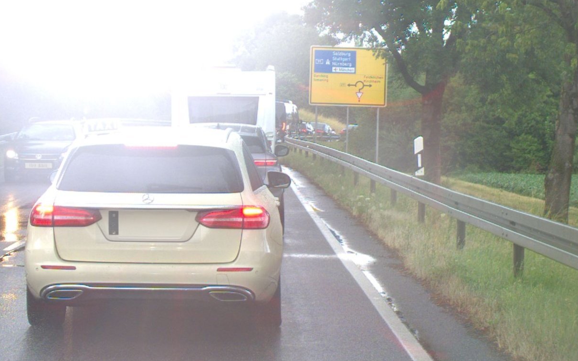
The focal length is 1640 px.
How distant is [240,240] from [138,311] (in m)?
0.82

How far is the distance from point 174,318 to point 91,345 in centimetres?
59

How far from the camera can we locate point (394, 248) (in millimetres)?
20445

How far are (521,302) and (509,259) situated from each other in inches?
175

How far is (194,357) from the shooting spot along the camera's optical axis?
1072 cm

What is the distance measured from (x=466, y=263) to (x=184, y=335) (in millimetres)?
6026

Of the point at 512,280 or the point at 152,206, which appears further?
the point at 512,280

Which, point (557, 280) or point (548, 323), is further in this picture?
point (557, 280)

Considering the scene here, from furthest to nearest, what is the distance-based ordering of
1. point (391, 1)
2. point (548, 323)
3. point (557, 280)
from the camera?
point (391, 1) → point (557, 280) → point (548, 323)

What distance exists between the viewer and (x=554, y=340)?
10854mm

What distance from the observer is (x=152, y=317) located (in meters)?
10.9

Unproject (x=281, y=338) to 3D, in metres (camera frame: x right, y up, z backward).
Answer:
(-0.05, -1.11, -11.65)

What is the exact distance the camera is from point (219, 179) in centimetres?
1086

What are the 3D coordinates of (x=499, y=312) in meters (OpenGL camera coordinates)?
(1.63, -1.01, -12.71)

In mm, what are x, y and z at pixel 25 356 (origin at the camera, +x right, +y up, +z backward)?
(-1719, -1145, -10668)

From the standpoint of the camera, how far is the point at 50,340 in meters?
10.8

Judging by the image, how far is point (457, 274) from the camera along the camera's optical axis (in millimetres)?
15285

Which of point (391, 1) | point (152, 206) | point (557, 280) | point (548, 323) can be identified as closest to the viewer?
point (152, 206)

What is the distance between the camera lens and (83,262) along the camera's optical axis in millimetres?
10854

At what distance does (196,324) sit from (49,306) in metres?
1.00

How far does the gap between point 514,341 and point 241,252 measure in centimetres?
203

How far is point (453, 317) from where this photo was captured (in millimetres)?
13224
